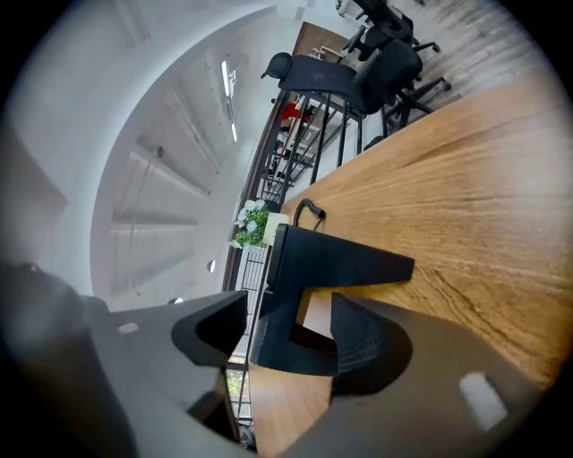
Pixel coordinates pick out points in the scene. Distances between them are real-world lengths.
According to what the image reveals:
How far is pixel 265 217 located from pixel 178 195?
4789 millimetres

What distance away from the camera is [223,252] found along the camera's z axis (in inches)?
244.67

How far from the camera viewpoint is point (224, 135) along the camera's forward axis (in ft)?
15.339

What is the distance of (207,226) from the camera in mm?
5660

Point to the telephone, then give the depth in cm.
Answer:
(336,264), 8.2 cm

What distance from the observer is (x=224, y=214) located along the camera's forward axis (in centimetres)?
596.0

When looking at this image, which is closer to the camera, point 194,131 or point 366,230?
point 366,230

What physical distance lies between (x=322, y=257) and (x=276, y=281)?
34 millimetres

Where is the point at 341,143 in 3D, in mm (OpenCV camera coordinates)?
(427, -672, 933)

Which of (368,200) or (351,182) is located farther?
(351,182)

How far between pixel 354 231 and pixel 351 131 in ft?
5.967

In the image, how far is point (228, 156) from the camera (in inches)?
215.42

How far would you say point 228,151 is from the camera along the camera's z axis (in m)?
5.408

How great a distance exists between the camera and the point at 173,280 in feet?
13.045

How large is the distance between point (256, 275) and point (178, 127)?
6.399m

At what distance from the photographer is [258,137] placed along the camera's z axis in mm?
5363

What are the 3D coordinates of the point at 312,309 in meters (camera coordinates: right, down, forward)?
(0.038, 0.127, 0.192)

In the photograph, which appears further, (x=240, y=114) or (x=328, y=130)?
(x=240, y=114)
